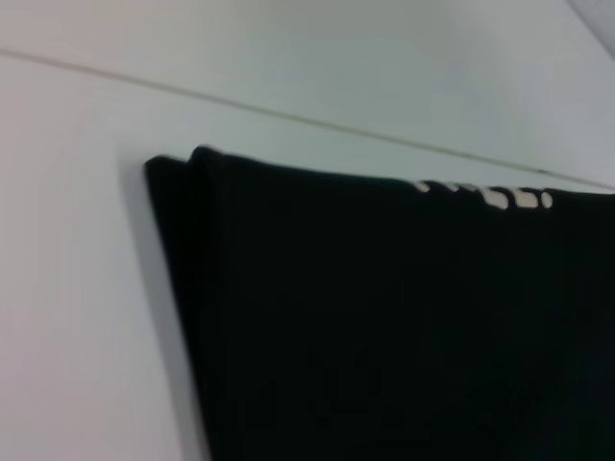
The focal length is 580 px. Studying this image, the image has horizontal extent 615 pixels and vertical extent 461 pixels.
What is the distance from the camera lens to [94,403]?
22.2cm

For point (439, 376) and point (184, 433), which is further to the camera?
point (439, 376)

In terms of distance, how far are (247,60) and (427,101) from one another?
0.182 metres

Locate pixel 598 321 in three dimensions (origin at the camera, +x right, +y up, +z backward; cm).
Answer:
(22.1, -6.5, -43.9)

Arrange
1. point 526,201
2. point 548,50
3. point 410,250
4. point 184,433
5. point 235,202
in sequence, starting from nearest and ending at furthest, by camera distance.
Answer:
1. point 184,433
2. point 235,202
3. point 410,250
4. point 526,201
5. point 548,50

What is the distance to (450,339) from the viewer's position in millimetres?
343

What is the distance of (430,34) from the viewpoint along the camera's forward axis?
1.987 ft

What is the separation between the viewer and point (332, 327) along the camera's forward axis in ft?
0.950

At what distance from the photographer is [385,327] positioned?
31.0 centimetres

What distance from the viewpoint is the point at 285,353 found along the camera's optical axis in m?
0.265

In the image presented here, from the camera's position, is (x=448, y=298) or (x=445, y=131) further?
(x=445, y=131)

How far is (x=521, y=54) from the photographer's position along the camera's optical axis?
71.6 cm

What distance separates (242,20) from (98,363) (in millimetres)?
293

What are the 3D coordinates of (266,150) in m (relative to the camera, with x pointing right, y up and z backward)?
(-0.021, 0.052, -0.363)

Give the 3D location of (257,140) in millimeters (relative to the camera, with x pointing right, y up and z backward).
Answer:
(-27, 58, -363)

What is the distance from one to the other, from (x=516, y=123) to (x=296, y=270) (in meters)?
0.386

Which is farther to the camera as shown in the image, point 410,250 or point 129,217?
point 410,250

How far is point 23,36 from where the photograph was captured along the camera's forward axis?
1.038 feet

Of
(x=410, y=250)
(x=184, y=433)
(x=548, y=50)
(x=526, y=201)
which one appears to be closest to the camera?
(x=184, y=433)

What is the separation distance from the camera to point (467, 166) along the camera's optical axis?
48.4 centimetres

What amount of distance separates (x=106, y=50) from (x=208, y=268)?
0.160 meters

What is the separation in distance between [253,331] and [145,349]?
0.151ft

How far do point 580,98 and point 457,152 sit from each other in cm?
35.2
